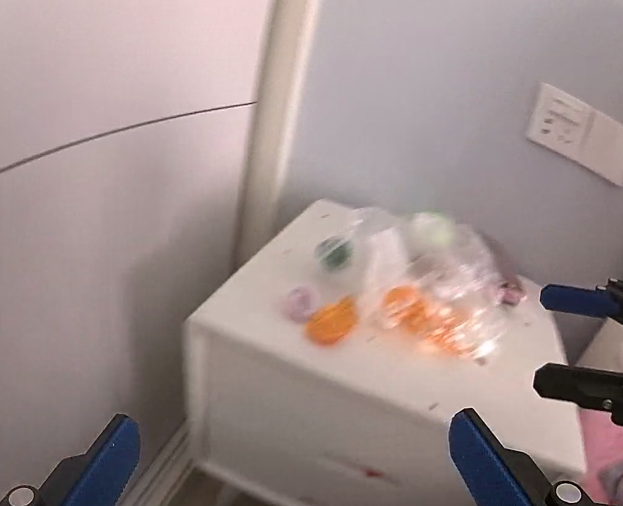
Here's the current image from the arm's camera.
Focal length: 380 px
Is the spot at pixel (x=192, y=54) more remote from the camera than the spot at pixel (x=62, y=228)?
Yes.
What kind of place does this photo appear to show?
The corner of a room indoors
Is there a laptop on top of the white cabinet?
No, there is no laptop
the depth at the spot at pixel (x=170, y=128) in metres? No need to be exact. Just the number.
0.36
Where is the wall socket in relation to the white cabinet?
The wall socket is on the wall above the cabinet, towards the right.
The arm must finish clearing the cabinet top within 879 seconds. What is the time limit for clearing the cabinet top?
879 seconds
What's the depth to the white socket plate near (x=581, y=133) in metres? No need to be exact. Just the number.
0.40
